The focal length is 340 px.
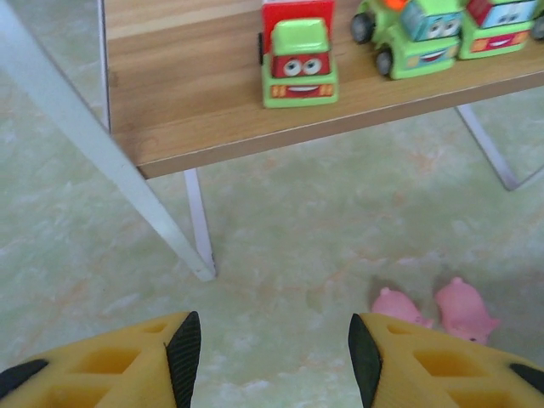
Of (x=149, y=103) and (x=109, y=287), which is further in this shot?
(x=109, y=287)

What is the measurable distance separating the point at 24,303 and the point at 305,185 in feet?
0.835

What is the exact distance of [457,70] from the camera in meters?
0.145

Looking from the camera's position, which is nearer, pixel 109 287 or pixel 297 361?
pixel 297 361

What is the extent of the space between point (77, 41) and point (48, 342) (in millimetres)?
343

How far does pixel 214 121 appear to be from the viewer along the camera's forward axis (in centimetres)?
14.0

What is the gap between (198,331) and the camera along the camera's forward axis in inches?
3.64

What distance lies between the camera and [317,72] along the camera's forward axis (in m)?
0.127

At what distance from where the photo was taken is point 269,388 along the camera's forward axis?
238mm

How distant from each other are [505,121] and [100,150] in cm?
37.4

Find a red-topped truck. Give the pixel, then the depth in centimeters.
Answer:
(298,64), 12.2 centimeters

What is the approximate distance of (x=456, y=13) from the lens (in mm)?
126

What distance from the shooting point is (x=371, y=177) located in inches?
12.23

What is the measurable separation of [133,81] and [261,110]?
0.062 metres

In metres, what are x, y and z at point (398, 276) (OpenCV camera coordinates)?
(0.102, 0.059, 0.270)

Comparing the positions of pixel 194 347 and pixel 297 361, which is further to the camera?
pixel 297 361

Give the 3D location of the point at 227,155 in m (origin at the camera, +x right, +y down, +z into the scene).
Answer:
(-0.019, -0.021, 0.142)

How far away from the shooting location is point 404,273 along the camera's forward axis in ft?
0.889
